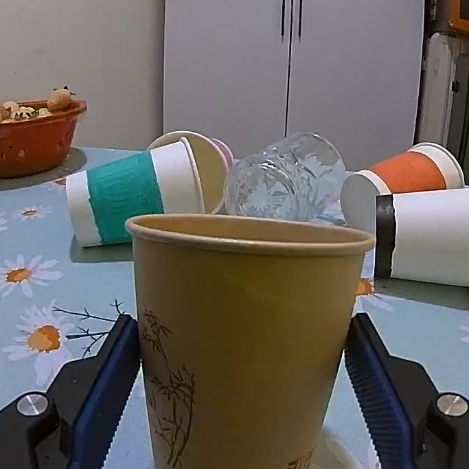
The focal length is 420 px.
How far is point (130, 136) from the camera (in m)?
1.51
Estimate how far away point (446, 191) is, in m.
0.25
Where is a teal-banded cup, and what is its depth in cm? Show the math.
Location: (158, 180)
Edges: (71, 217), (199, 176)
Size in the image = sqrt((199 - 71)^2 + (217 - 176)^2) = 134 px
Physical size ≈ 9.2 cm
Depth = focal length * physical size / size in the image = 420 * 9.2 / 134 = 28.8 cm
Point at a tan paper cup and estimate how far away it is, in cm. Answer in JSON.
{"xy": [246, 304], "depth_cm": 8.8}
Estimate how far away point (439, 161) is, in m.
0.32
